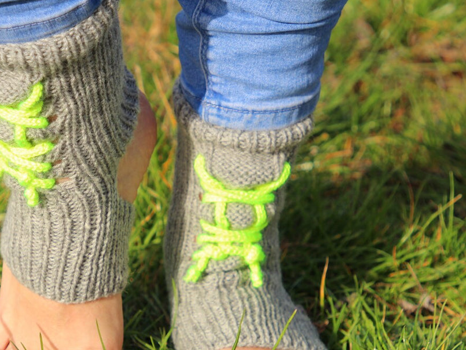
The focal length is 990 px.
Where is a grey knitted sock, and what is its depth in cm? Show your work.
Position in the image: (62, 152)
Edge pixels: (54, 37), (69, 301)
Span in the image = sqrt((69 - 54)^2 + (301 - 37)^2) = 264 px
Real span: about 17.3 cm
Distance = focal length * real span / span in the image = 990 * 17.3 / 264 = 64.9 cm
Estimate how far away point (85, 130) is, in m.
0.640
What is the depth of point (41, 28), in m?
0.577
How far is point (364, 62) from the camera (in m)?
1.069
